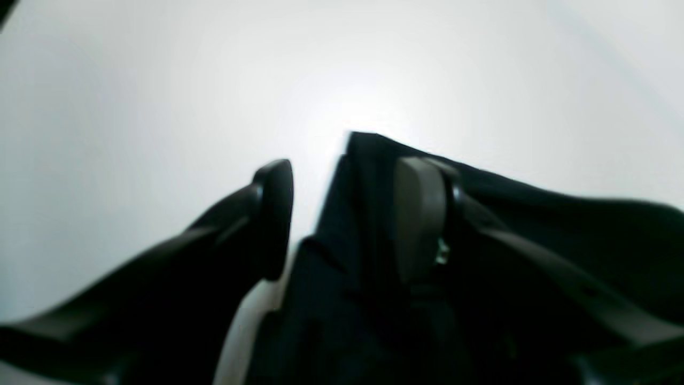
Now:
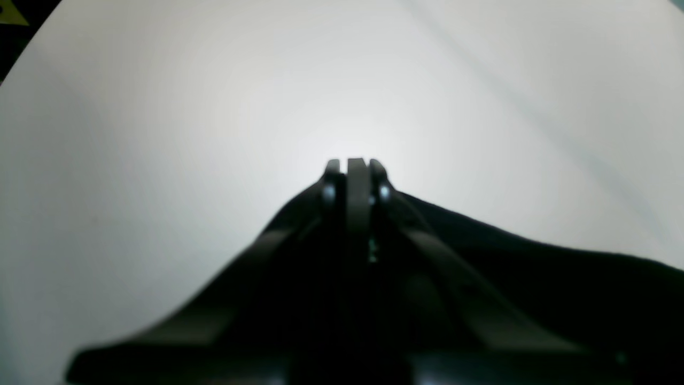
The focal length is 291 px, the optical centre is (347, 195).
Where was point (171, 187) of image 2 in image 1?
[173, 117]
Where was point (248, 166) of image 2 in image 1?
[256, 93]
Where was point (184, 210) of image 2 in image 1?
[189, 140]
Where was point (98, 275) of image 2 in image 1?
[102, 209]
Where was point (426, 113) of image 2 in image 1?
[454, 30]
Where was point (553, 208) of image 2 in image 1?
[601, 131]
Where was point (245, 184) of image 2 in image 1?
[254, 111]
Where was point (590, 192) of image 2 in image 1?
[642, 113]
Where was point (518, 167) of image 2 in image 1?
[560, 87]
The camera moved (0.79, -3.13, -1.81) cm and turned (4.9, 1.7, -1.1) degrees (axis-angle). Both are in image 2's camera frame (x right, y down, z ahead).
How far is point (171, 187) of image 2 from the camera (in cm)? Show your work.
In image 1: (173, 117)
Lens distortion: small
With the camera's turn undone = (173, 117) rotated by (-4.9, -1.7, 1.1) degrees = (166, 139)
Parallax in y = 139 − 187 = -48 px
Pixels from centre = 139 − 195 = -56 px
Depth = (focal length × move down − pixels from centre × move ahead) / parallax = (291 × (-3.13) − (-56) × (-1.81)) / (-48) = (-910.83 − 101.36) / (-48) = -1012.19 / (-48) = 21.1 cm
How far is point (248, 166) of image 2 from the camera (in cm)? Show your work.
In image 1: (256, 93)
Lens distortion: small
With the camera's turn undone = (256, 93) rotated by (-4.9, -1.7, 1.1) degrees = (251, 118)
Parallax in y = 118 − 166 = -48 px
Pixels from centre = 118 − 195 = -77 px
Depth = (focal length × move down − pixels from centre × move ahead) / parallax = (291 × (-3.13) − (-77) × (-1.81)) / (-48) = (-910.83 − 139.37) / (-48) = -1050.2 / (-48) = 21.9 cm
